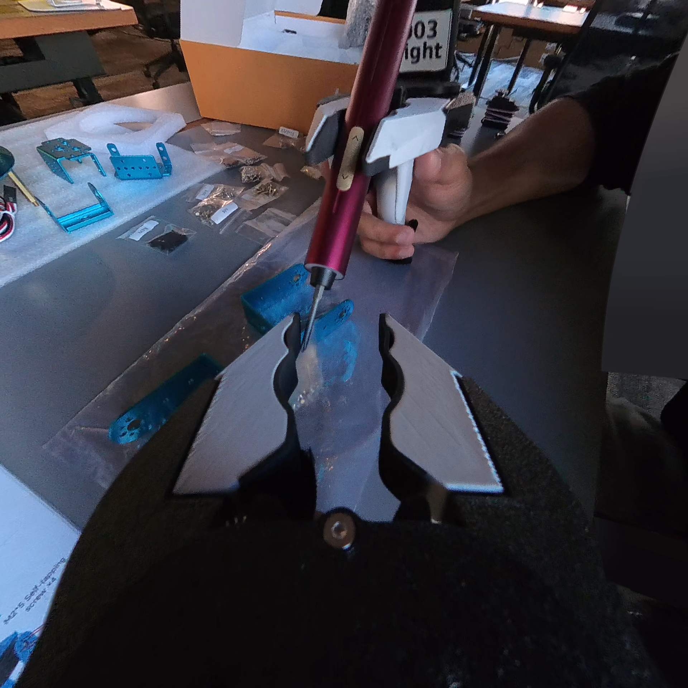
How far into the scene is the red pen-shaped electric screwdriver near column 335, row 208, counting from the camera? Roughly is fine.
Answer:
13 cm
What's the depth to the cardboard box near column 268, row 85? Roughly is fine.
Answer:
40 cm
Checking: how far is the long blue bracket near column 163, row 402 from my camera right now? Roughly is fine.
Answer:
17 cm
How far is the long blue bracket near column 163, row 402 to the cardboard box near column 268, row 85? Roughly is fine.
Answer:
45 cm
I'd like the distance from the camera to the blue metal U-bracket near column 275, row 301. Roughly is fine.
Answer:
24 cm
The surface at column 368, row 202: more than 20 cm from the lens or not?
Answer:
yes
Estimate depth: the surface at column 98, row 675. Roughly is fine.
Answer:
4 cm
